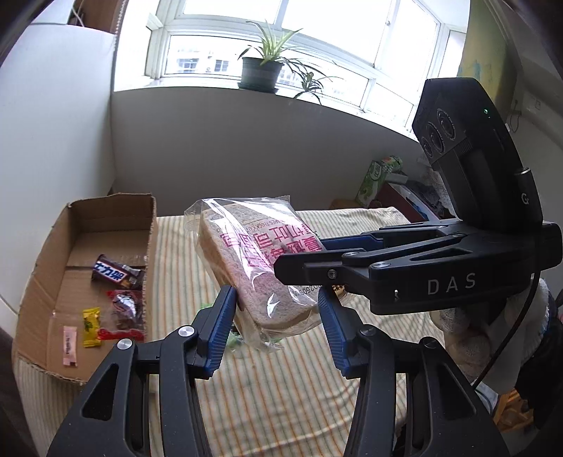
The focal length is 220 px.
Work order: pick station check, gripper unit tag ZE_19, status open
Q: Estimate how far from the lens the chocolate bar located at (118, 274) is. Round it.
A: Roughly 21 cm.
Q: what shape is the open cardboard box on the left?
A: rectangular
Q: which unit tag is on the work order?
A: ZE_19
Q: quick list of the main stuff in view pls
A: gripper, clear bag with pink print, open box, striped cloth, potted plant
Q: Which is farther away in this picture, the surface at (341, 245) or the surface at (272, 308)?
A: The surface at (341, 245).
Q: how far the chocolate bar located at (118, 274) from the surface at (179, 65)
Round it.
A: Roughly 138 cm.
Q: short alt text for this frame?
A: Black gripper at a printed plastic bag by a window
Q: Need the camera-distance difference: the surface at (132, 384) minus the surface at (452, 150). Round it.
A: Roughly -4 cm.
